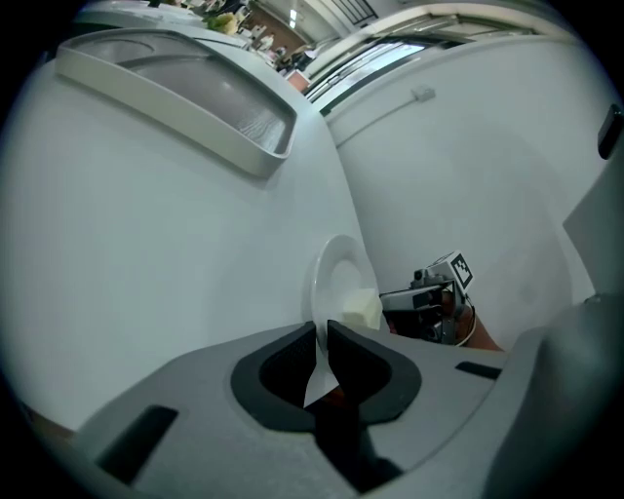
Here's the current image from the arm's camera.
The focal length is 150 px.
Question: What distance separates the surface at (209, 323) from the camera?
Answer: 6.9 cm

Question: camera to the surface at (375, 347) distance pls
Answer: 6.3 cm

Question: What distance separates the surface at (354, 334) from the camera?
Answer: 8.1 cm

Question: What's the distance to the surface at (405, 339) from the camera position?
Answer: 6.7 cm

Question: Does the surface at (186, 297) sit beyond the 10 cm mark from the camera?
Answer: No

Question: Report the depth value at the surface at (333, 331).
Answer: 9.4 cm

